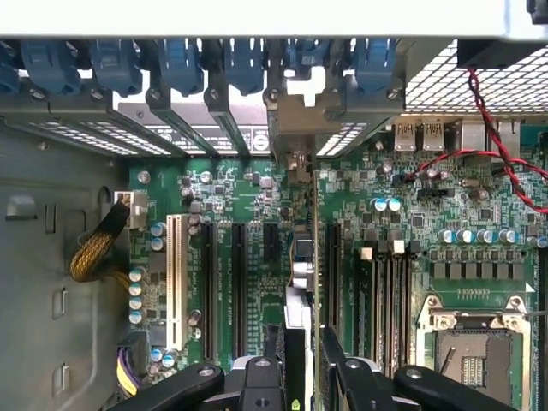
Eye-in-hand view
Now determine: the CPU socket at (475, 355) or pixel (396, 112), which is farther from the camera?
The CPU socket at (475, 355).
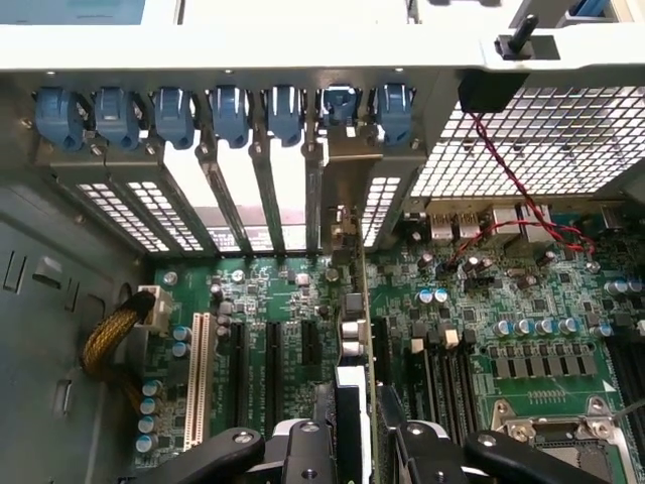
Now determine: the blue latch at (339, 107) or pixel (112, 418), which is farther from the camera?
Pixel (112, 418).
